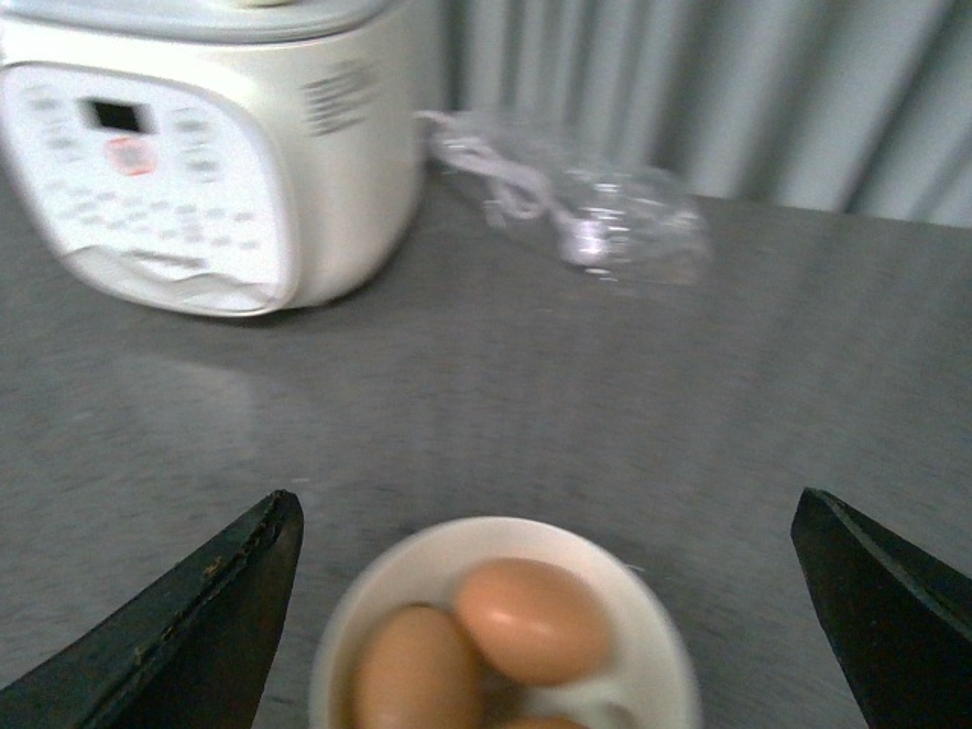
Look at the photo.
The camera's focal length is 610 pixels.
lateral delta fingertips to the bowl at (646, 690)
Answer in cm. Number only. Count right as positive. 5
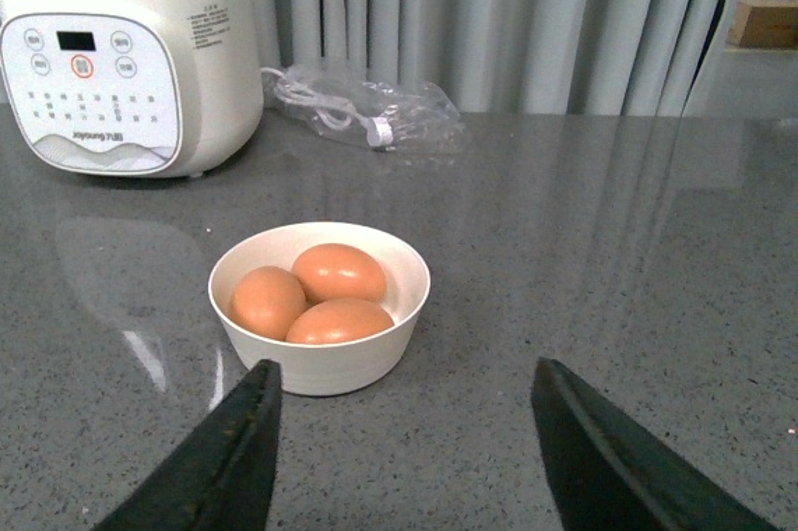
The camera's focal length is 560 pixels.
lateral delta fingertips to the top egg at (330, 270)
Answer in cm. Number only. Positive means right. -2
